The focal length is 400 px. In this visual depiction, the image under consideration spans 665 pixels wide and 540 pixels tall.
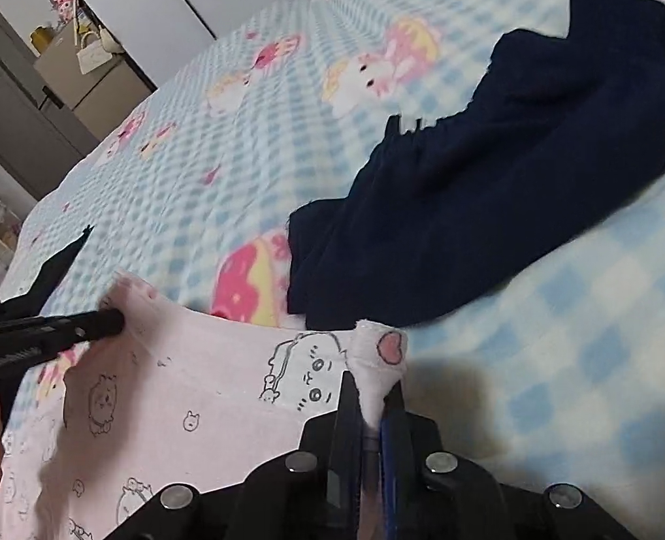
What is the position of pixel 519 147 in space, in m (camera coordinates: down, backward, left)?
(-0.055, -0.159, -0.081)

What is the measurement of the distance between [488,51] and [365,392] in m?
0.25

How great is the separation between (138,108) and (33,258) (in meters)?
0.59

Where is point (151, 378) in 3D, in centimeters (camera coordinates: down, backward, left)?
(6.3, -21.7, 10.9)

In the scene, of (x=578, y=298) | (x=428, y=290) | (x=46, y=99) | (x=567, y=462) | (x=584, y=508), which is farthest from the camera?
(x=46, y=99)

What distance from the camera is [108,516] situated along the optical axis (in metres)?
0.18

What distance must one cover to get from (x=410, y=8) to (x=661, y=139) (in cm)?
35.1

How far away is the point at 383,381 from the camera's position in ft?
0.35

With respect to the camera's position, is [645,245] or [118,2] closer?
[645,245]

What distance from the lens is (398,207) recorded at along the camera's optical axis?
0.20 meters

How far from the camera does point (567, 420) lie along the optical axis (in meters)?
0.09

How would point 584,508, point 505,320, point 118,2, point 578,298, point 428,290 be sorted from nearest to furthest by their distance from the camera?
point 584,508 < point 578,298 < point 505,320 < point 428,290 < point 118,2

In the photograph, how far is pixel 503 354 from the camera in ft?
0.41

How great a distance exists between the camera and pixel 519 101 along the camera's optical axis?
0.547 ft

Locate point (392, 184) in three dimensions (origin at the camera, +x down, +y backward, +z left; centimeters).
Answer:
(-4.5, -20.7, -3.1)

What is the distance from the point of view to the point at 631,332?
8.1cm

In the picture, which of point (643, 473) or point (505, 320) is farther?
point (505, 320)

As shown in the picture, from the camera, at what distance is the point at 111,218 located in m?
0.61

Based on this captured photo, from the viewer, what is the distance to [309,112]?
1.263ft

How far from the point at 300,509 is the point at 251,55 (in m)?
0.82

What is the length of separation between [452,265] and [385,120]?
0.589 ft

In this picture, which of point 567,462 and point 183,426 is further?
point 183,426
